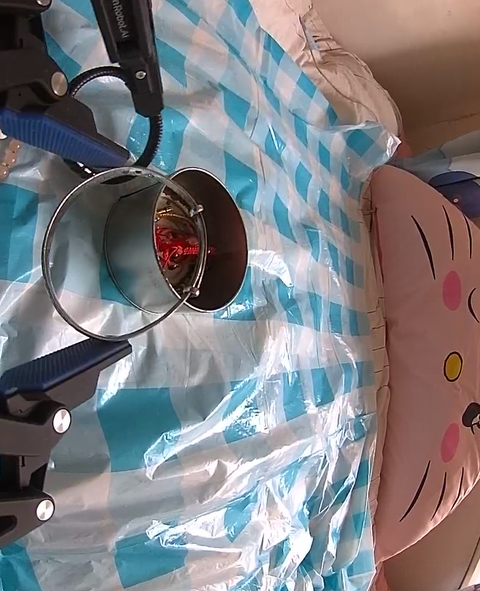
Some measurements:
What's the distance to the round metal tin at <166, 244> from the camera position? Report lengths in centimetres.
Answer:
21.3 cm
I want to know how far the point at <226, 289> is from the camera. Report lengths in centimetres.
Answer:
23.6 cm
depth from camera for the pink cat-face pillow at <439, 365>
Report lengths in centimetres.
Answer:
69.1 cm
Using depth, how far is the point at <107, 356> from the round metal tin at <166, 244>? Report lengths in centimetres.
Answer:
12.5 cm
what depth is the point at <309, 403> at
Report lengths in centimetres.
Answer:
39.9 cm
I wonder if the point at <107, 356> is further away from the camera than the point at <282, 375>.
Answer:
Nope
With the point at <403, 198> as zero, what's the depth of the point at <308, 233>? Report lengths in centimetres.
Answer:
-29.9 cm
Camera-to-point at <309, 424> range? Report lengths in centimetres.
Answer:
37.0 cm
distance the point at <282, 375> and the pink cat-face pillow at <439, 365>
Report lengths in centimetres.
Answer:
57.9 cm
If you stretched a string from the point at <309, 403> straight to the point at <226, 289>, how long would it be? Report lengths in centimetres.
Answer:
24.1 cm
